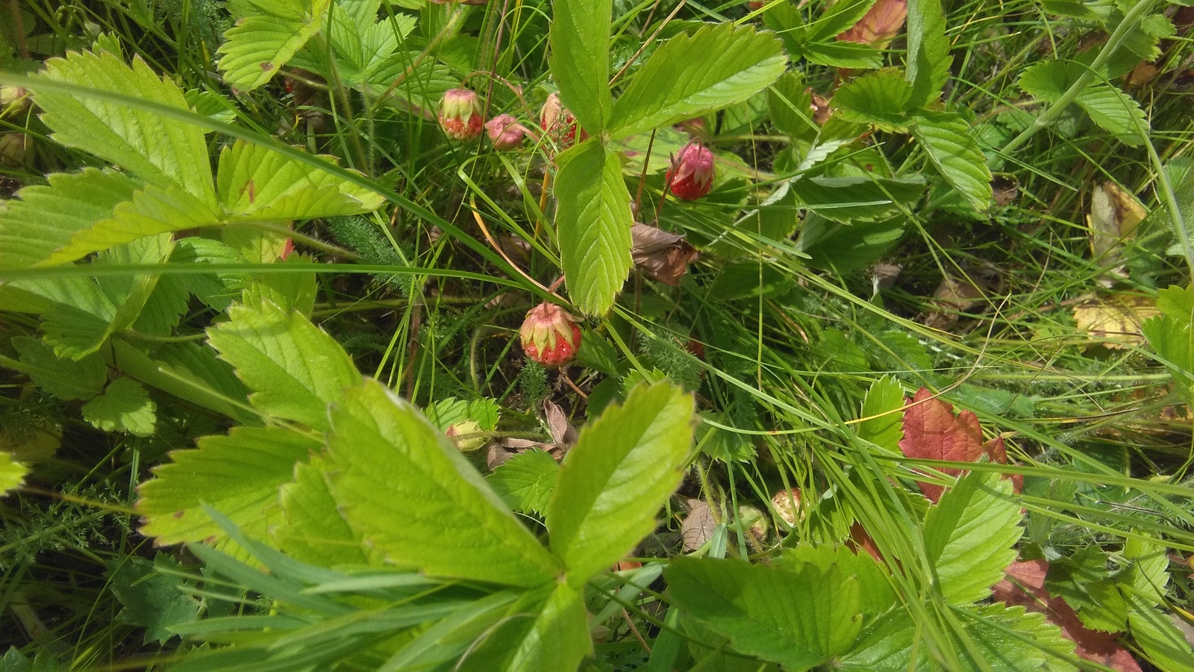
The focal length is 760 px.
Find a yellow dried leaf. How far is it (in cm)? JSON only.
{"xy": [1112, 222], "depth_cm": 24.9}
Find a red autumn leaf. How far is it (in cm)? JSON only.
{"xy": [1060, 614], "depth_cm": 18.2}
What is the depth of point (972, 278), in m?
0.251
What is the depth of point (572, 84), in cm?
15.1
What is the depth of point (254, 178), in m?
0.153
